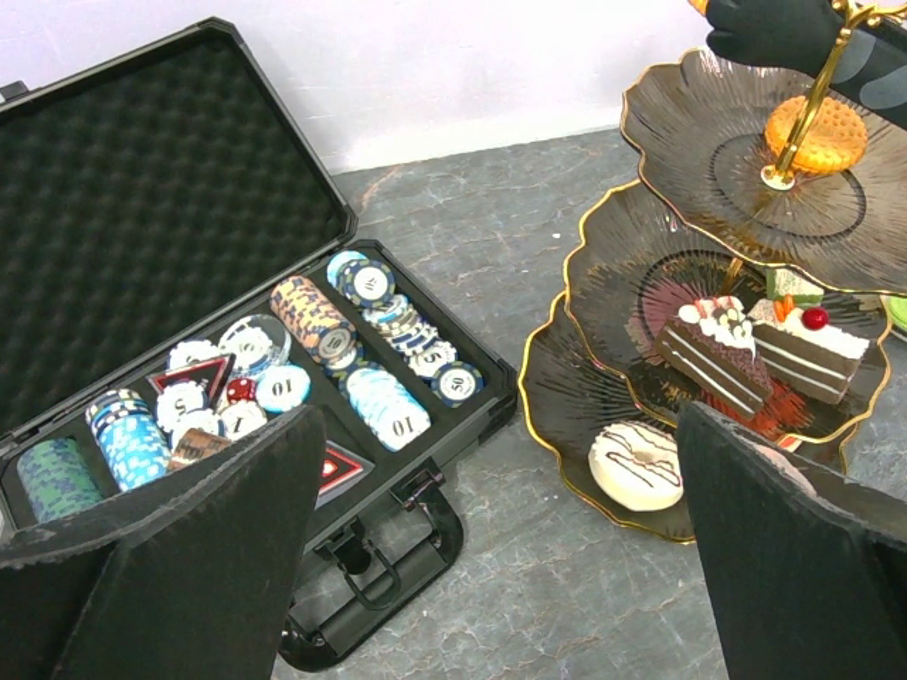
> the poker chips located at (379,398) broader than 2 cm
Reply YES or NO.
YES
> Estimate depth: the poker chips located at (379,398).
45.3 cm
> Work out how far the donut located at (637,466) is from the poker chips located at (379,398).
19.1 cm
